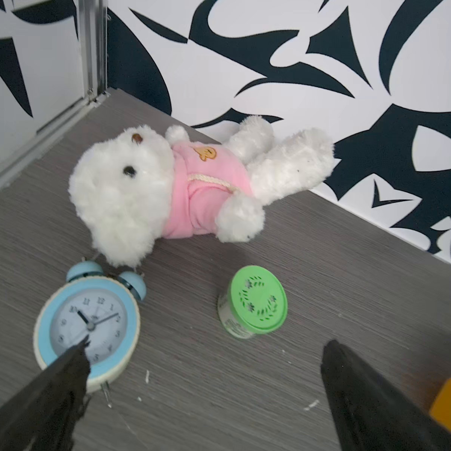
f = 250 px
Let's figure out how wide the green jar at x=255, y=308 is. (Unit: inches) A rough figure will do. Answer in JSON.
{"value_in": 3}
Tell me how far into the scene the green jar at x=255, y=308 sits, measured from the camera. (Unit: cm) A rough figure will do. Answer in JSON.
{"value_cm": 27}
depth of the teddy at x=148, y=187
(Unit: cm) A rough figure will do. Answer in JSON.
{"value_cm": 25}
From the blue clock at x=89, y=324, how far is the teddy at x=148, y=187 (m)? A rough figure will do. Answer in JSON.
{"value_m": 0.13}
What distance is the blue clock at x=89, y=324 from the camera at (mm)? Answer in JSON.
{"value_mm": 203}
